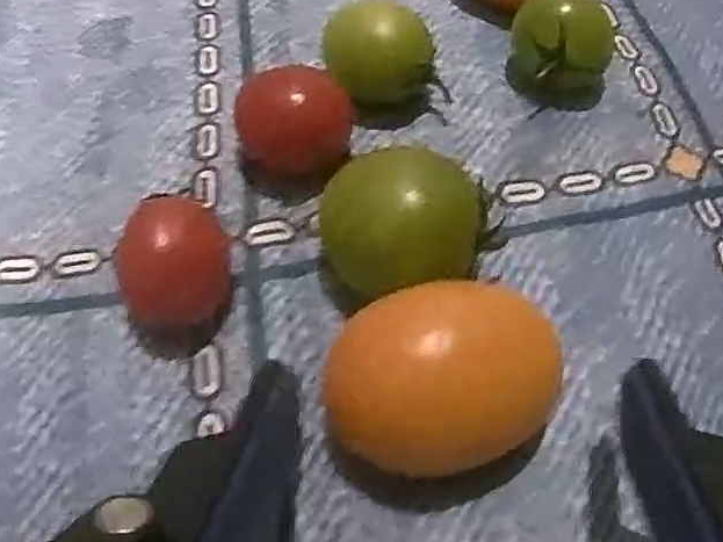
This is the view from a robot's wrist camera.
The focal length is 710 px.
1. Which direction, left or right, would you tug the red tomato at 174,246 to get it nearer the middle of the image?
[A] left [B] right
[B]
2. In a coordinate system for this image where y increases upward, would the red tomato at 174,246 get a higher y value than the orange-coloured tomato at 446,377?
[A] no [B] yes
[B]
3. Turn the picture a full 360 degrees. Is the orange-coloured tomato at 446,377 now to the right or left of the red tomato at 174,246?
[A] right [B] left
[A]
